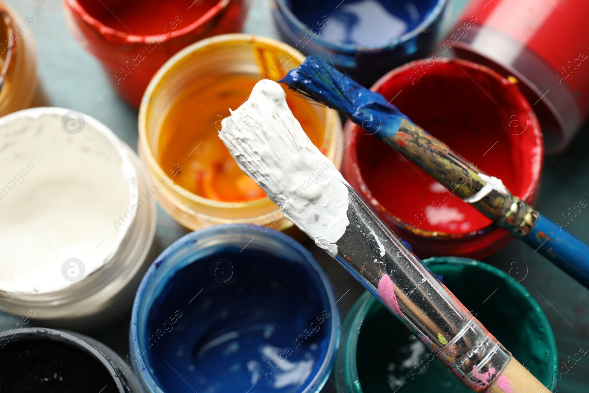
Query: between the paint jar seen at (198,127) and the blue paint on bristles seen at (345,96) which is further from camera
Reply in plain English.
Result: The paint jar is more distant.
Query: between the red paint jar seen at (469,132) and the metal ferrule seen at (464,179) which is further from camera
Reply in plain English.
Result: The red paint jar is more distant.
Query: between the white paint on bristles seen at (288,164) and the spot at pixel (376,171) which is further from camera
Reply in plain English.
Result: The spot at pixel (376,171) is more distant.
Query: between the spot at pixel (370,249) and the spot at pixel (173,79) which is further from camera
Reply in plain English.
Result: The spot at pixel (173,79) is more distant.
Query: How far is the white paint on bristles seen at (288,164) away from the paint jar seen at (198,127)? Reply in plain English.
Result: The distance is about 5.5 cm.
